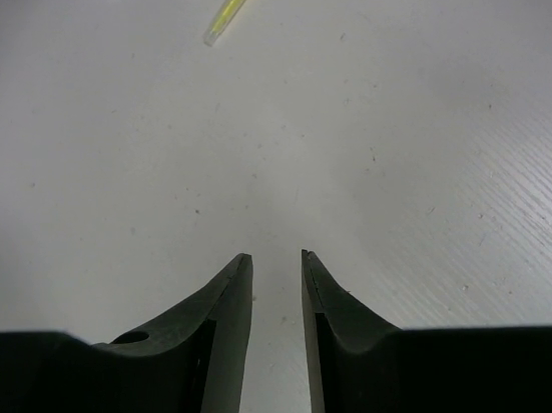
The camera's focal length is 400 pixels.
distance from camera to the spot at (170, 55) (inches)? 11.5
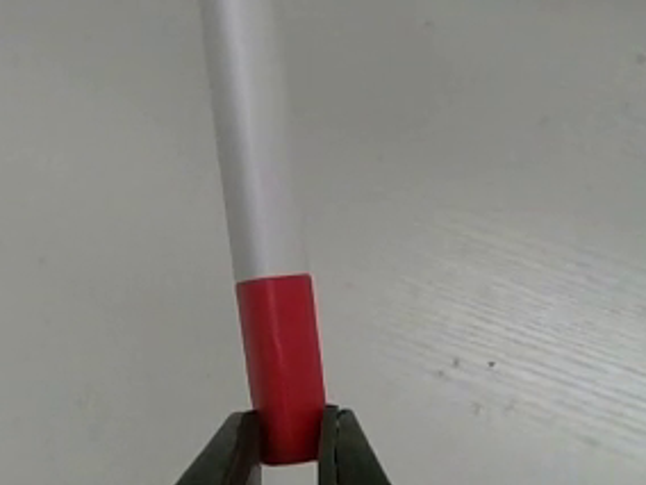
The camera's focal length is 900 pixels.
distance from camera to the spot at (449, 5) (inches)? 14.7
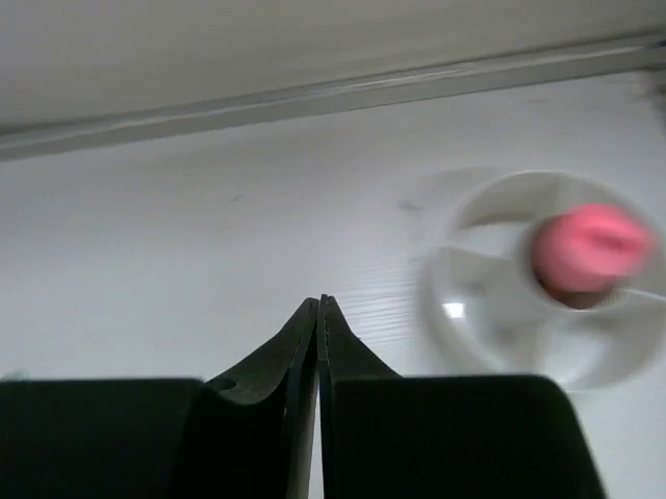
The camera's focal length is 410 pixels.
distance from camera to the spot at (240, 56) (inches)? 15.9
